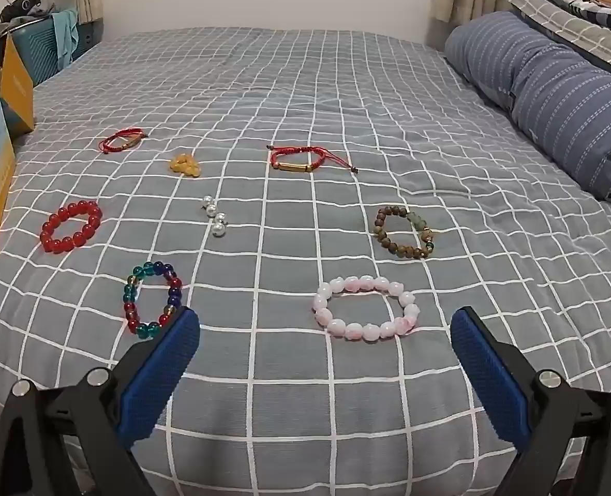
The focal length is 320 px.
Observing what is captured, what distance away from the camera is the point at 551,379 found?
6.1cm

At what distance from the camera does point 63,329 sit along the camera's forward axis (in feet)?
0.620

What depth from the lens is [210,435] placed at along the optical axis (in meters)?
0.157

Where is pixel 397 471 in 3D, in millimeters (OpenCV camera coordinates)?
(52, 136, 151)

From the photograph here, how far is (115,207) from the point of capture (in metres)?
0.294

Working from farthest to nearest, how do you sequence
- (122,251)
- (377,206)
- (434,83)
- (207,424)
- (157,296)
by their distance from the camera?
(434,83), (377,206), (122,251), (157,296), (207,424)

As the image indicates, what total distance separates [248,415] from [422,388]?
11.0 cm

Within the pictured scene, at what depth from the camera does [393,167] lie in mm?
380

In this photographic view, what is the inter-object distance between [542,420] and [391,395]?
0.142 meters

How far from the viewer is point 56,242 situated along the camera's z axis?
24.7 centimetres

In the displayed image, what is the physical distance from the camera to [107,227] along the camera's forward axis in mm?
274

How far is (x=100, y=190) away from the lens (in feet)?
1.022

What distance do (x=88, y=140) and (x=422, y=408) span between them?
0.545 metres

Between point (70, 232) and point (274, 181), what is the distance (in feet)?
0.761

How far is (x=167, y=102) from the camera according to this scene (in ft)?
1.784

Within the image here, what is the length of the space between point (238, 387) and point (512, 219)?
13.33 inches

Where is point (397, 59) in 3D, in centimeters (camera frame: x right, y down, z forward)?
(29.5, -61.8, 88.7)

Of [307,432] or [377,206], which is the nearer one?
[307,432]

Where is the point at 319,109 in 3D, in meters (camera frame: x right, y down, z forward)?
(0.023, -0.252, 0.544)

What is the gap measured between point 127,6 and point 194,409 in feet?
5.003

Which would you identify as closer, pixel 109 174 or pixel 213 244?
pixel 213 244

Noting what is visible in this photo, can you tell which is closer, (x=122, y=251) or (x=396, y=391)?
(x=396, y=391)

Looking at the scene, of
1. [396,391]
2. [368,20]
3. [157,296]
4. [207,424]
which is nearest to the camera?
[207,424]
